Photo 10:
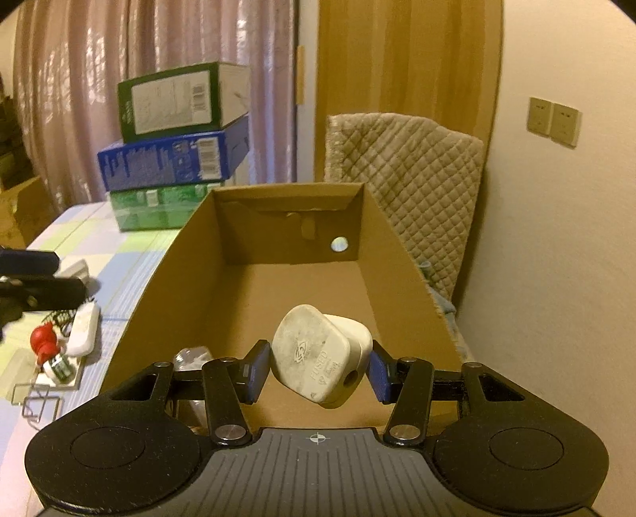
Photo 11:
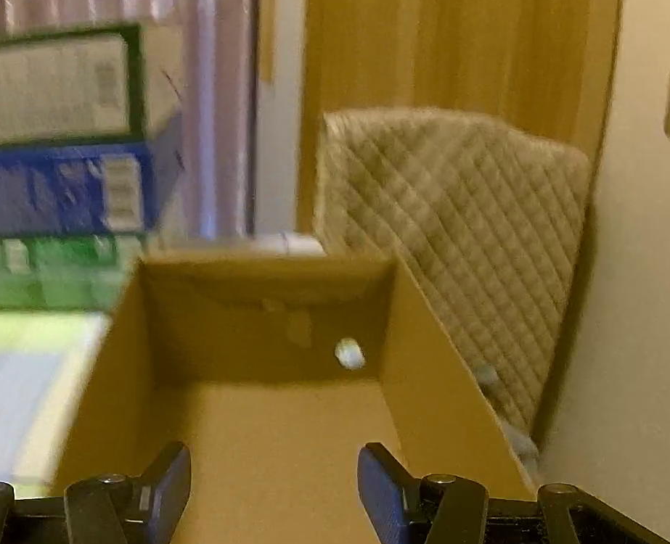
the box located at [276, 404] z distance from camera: 46cm
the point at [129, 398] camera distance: 36cm
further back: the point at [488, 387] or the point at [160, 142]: The point at [488, 387]
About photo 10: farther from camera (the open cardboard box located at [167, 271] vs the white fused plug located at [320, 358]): The open cardboard box
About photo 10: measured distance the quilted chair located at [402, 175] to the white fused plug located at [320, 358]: 65cm
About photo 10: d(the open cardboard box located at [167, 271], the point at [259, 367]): 18cm
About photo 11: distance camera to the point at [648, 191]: 72cm
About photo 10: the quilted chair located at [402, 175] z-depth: 67cm
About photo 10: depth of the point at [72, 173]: 129cm
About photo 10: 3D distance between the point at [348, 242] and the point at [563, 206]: 50cm
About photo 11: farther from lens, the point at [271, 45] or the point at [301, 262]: The point at [271, 45]
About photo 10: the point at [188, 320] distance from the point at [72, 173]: 182cm
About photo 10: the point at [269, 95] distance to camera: 130cm
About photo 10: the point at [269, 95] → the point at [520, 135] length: 119cm
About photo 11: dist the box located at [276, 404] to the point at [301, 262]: 13cm
